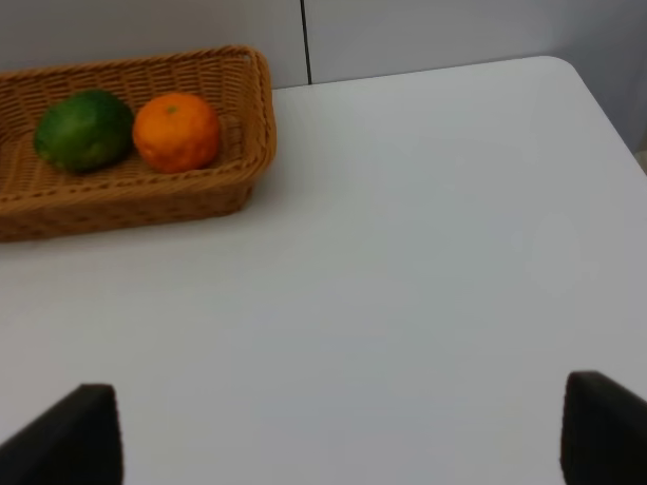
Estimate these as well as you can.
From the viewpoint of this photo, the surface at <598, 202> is 526 millimeters away.
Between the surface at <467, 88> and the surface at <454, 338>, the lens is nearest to the surface at <454, 338>.
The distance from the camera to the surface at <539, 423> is 395 millimeters.
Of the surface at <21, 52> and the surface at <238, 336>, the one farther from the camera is the surface at <21, 52>.
